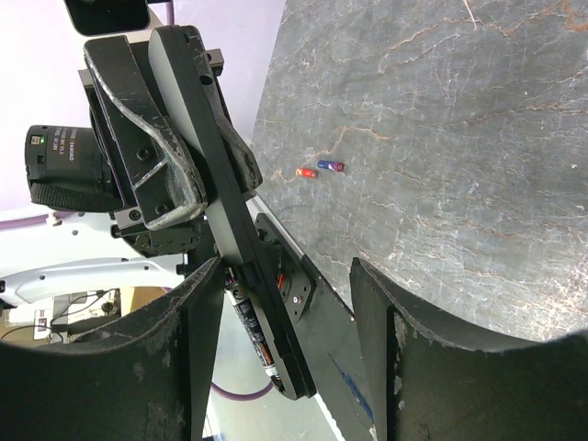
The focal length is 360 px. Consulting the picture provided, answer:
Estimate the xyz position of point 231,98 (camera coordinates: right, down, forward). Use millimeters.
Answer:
(-117, -233, 684)

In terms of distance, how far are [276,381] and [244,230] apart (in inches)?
2.49

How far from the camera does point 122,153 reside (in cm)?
18.3

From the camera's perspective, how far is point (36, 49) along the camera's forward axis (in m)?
0.533

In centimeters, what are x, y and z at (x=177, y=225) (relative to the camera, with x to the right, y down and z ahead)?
(-9.8, 0.4, 30.7)

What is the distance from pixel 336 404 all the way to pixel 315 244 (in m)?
0.188

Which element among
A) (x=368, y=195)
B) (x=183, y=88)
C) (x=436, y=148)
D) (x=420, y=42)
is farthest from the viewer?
(x=368, y=195)

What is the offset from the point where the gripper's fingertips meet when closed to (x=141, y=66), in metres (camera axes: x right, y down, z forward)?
(-0.073, -0.096, 0.030)

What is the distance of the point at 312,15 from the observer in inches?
19.97

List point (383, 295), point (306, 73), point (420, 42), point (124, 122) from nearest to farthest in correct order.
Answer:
point (383, 295), point (124, 122), point (420, 42), point (306, 73)

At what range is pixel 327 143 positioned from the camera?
18.00 inches

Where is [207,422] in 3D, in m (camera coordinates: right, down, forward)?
(-0.185, 0.437, 0.774)

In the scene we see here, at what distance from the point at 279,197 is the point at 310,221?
0.328 ft

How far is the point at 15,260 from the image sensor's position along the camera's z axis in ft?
1.082

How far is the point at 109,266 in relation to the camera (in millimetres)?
405

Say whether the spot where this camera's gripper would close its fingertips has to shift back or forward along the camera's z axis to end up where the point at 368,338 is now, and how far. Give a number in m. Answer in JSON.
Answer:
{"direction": "back", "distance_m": 0.036}

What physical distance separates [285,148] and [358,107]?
17.2cm

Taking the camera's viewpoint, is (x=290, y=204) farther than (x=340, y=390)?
Yes

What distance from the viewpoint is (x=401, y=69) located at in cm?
35.2

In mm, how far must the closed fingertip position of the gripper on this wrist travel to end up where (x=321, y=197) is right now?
319

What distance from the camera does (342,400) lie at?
1.292ft

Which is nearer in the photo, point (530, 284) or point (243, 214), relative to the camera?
point (243, 214)

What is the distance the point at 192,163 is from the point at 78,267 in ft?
1.135

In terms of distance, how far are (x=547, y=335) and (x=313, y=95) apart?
15.14 inches

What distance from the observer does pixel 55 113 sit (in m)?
0.582

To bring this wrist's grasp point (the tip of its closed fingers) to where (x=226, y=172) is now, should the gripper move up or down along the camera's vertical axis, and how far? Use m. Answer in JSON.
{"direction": "up", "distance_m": 0.036}

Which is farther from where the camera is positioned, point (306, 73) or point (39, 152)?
point (306, 73)
